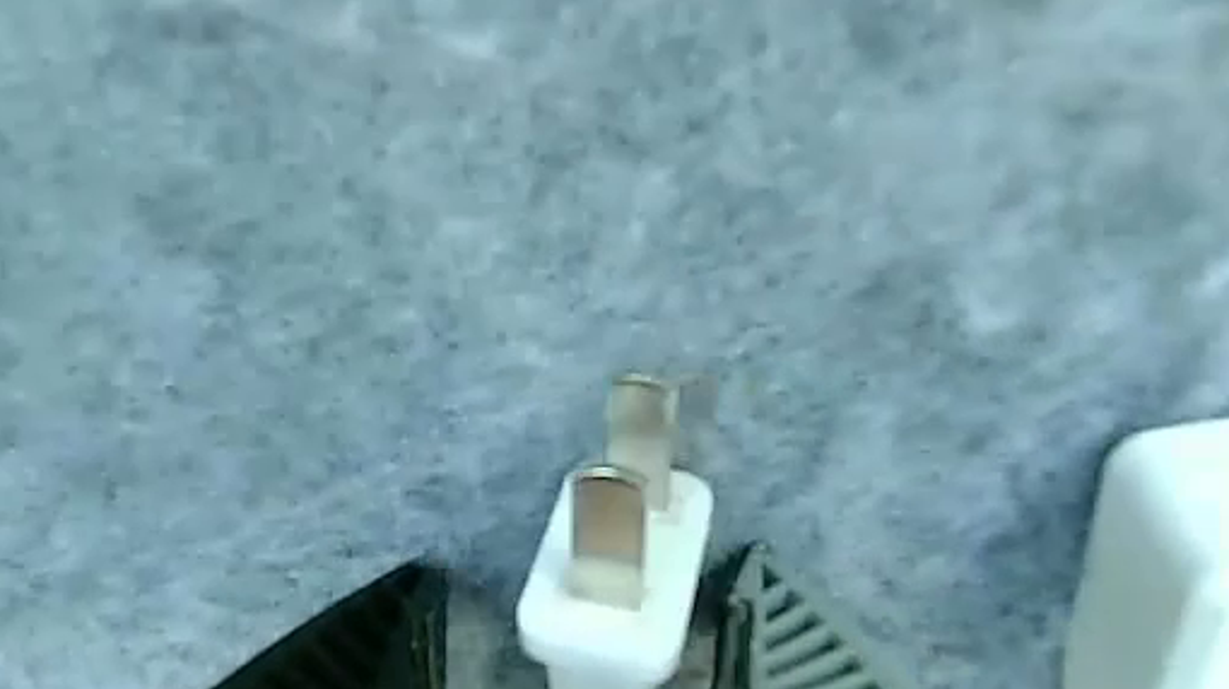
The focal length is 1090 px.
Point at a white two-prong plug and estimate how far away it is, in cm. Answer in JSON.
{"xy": [608, 601], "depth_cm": 11.1}
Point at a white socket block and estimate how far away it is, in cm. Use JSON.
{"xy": [1165, 625], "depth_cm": 11.6}
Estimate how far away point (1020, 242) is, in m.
0.109
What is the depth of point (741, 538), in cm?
13.1
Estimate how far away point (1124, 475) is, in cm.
12.0
